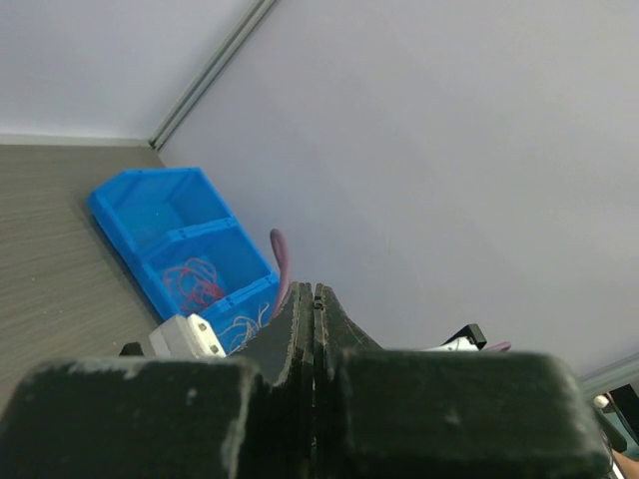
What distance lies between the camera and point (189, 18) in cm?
76.6

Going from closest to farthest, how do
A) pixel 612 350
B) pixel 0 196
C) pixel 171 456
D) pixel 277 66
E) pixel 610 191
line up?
pixel 171 456, pixel 0 196, pixel 610 191, pixel 612 350, pixel 277 66

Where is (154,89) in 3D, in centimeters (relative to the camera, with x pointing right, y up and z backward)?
(-37.3, 34.2, -87.4)

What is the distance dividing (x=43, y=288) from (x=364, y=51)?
0.718m

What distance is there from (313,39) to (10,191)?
25.05 inches

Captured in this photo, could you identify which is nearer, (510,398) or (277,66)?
(510,398)

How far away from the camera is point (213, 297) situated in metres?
0.831

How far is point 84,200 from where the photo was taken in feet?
2.432

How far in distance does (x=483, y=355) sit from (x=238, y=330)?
2.710ft

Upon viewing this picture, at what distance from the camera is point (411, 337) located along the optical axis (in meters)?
0.880

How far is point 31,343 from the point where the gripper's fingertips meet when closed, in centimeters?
56.4

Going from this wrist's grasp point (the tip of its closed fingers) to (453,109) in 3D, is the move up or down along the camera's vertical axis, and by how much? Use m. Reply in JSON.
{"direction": "up", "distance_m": 0.273}

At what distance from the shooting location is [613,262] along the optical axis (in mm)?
699

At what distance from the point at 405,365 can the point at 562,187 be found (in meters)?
0.808

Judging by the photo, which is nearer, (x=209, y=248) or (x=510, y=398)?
(x=510, y=398)

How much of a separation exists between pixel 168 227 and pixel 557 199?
2.576 ft

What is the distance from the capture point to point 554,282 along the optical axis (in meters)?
0.744

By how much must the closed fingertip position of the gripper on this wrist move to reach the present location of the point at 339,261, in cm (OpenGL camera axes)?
(4.9, -2.9, -76.2)

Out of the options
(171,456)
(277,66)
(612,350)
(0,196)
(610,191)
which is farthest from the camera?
(277,66)

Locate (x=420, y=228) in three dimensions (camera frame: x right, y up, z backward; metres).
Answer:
(0.211, 0.029, -0.823)

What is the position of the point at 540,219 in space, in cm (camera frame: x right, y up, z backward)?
(41.4, 4.3, -73.2)

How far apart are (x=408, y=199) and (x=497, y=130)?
21.0 cm

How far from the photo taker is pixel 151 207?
0.855 metres

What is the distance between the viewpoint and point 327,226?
2.967 feet

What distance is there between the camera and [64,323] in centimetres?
58.1

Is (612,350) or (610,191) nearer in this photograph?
(610,191)

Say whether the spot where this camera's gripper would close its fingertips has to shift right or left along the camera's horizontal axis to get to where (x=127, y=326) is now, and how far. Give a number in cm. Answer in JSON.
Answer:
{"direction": "left", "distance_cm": 31.8}
